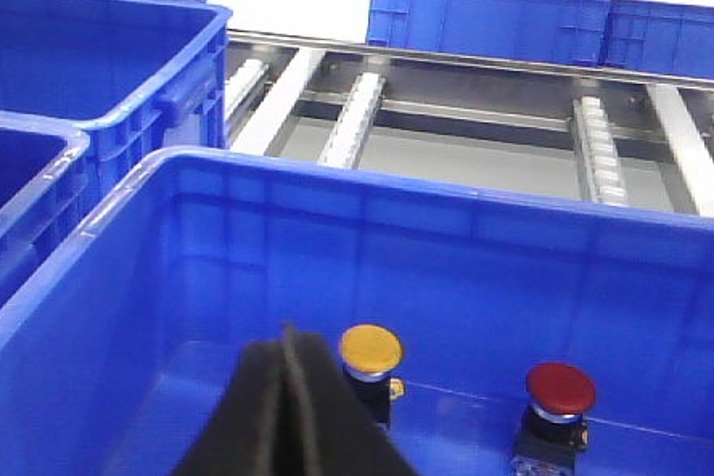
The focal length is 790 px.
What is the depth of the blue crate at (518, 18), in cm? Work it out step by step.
Real size ≈ 33.1 cm
Edge pixels: (371, 4), (604, 25)
Apparent size = √((604 − 371)² + (25 − 4)²) = 234 px
Depth = focal length × real size / apparent size = 790 × 33.1 / 234 = 111.7 cm
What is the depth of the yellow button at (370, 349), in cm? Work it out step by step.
Real size ≈ 3.6 cm
Edge pixels: (340, 349), (402, 349)
Apparent size = 402 − 340 = 62 px
Depth = focal length × real size / apparent size = 790 × 3.6 / 62 = 45.9 cm
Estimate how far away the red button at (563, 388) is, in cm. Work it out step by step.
Real size ≈ 3.6 cm
Edge pixels: (528, 388), (594, 388)
Apparent size = 594 − 528 = 66 px
Depth = focal length × real size / apparent size = 790 × 3.6 / 66 = 43.1 cm
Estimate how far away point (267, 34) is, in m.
1.05
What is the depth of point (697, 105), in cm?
89.8
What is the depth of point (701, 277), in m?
0.44
